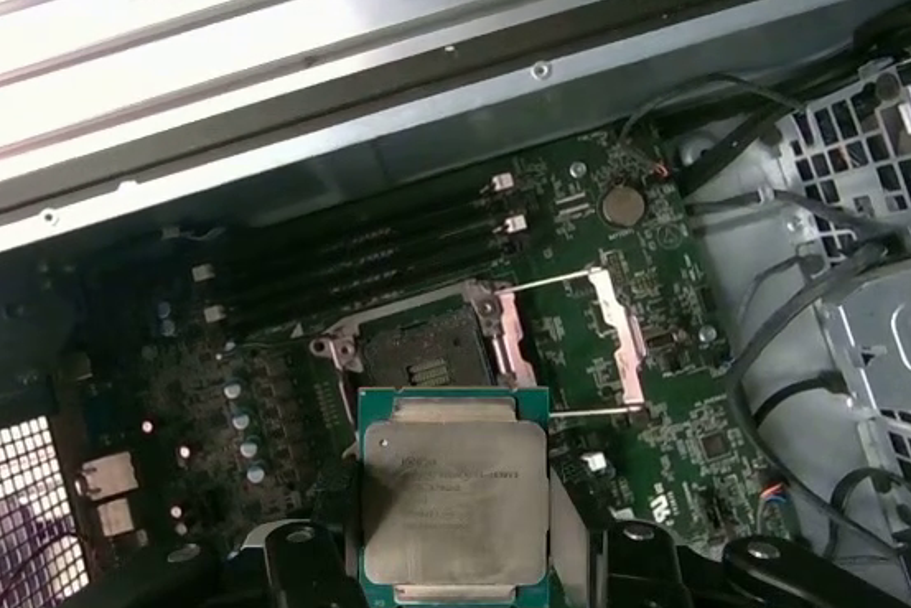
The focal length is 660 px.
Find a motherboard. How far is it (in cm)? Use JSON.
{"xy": [541, 267], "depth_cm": 32.0}
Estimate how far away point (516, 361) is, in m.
0.306
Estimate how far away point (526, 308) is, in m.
0.318
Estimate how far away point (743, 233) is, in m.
0.333
